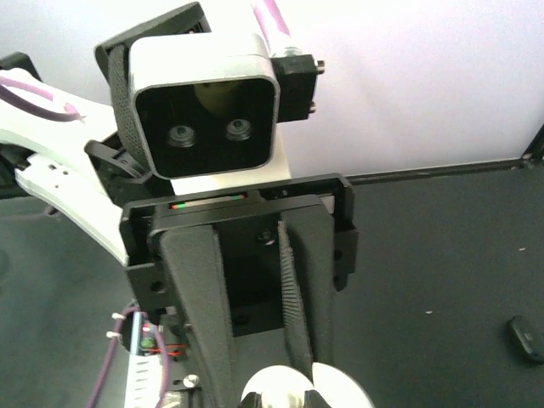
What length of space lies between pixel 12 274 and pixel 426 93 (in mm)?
787

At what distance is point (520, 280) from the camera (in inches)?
23.07

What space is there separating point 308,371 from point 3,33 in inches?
24.77

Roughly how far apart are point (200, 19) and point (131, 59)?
0.097 m

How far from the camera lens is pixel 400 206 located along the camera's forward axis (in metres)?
0.697

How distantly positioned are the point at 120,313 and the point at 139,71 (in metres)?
0.527

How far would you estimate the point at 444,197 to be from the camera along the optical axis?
0.711m

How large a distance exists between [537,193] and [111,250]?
0.773 meters

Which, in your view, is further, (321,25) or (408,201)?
(408,201)

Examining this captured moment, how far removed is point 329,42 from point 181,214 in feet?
1.744

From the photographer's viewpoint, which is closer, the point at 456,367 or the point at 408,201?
the point at 456,367

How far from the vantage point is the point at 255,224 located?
142mm

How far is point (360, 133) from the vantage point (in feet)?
2.419

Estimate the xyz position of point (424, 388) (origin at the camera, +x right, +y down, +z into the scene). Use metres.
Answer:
(0.201, 0.243, 0.480)

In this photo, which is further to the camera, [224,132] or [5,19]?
[5,19]

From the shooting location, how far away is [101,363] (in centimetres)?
49.8

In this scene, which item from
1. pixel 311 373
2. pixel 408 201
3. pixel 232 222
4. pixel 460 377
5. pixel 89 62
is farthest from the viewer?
pixel 408 201

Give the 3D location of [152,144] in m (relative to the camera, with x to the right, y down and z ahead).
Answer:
(-0.036, -0.018, 0.112)

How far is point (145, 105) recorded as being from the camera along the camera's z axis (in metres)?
0.101

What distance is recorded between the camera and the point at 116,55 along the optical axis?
0.174 m

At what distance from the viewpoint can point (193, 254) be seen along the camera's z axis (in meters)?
0.129

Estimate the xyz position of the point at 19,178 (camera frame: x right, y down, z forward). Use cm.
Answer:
(-28.2, -2.9, 40.8)

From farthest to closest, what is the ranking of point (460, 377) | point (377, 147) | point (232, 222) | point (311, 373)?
1. point (377, 147)
2. point (460, 377)
3. point (232, 222)
4. point (311, 373)
